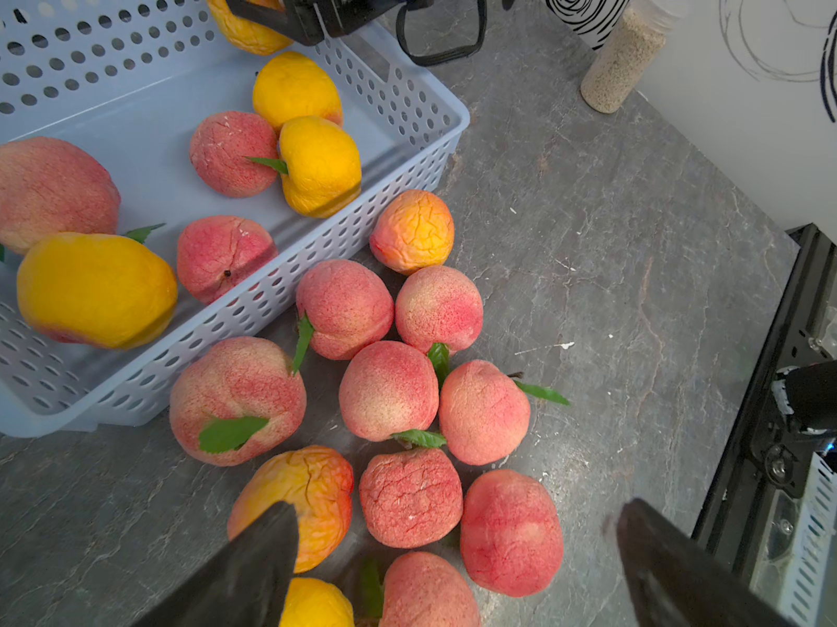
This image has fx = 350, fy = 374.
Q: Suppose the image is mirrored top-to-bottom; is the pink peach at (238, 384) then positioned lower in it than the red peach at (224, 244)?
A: no
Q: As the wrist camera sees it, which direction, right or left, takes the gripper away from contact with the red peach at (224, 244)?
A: right
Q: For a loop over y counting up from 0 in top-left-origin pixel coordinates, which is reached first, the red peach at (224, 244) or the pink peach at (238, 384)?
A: the red peach
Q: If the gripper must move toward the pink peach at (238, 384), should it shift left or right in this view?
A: left
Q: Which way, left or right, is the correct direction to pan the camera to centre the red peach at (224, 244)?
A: left
